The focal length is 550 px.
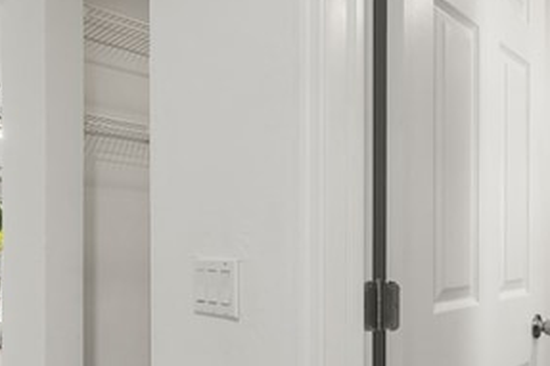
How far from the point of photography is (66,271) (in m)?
2.15

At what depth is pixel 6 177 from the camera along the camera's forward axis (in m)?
2.53

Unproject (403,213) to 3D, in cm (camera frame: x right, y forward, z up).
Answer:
(23, 96, -6)

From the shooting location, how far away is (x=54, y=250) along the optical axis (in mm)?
2127

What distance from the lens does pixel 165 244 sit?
4.27 feet

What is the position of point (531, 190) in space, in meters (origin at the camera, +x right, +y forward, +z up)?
(0.72, 1.44, -0.02)

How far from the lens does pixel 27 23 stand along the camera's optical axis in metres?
2.37

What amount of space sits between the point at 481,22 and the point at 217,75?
24.5 inches

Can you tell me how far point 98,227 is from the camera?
2680 millimetres

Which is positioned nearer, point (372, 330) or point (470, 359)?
point (372, 330)

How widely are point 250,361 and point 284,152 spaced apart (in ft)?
1.27

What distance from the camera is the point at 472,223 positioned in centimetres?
118

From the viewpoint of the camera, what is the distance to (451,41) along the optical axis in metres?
1.15

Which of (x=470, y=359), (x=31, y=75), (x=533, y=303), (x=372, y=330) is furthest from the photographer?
(x=31, y=75)

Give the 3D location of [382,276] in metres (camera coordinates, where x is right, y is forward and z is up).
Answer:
(0.19, 0.95, -0.17)

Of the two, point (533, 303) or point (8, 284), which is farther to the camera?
point (8, 284)

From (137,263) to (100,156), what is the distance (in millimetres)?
531

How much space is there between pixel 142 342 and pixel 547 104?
2.10 metres

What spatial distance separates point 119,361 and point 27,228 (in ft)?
2.59

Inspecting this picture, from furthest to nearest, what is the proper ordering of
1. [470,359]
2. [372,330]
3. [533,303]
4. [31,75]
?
1. [31,75]
2. [533,303]
3. [470,359]
4. [372,330]

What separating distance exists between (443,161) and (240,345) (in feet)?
1.77

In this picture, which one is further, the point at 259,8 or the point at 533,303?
the point at 533,303

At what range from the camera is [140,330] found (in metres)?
2.74
